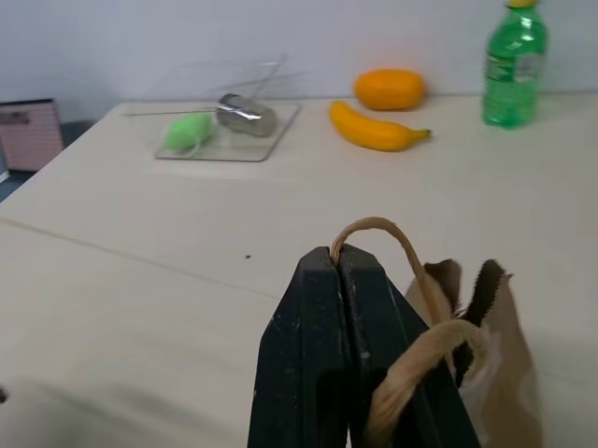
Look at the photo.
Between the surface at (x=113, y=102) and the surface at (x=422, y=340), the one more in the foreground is the surface at (x=422, y=340).
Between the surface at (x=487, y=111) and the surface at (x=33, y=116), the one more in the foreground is the surface at (x=487, y=111).
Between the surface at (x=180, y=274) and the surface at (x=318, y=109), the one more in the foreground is the surface at (x=180, y=274).
